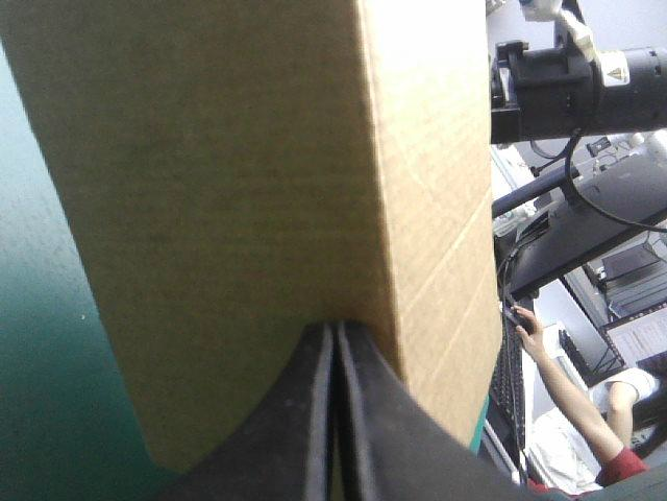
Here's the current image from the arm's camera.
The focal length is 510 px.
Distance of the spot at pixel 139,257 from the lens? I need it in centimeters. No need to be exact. about 14 centimeters
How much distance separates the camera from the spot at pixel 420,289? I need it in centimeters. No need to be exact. about 13 centimeters
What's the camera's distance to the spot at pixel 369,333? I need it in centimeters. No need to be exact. about 12 centimeters
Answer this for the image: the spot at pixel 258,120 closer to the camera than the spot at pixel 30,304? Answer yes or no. yes
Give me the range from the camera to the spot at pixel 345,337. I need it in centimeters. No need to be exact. about 11 centimeters
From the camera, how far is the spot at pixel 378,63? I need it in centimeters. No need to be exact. about 10 centimeters
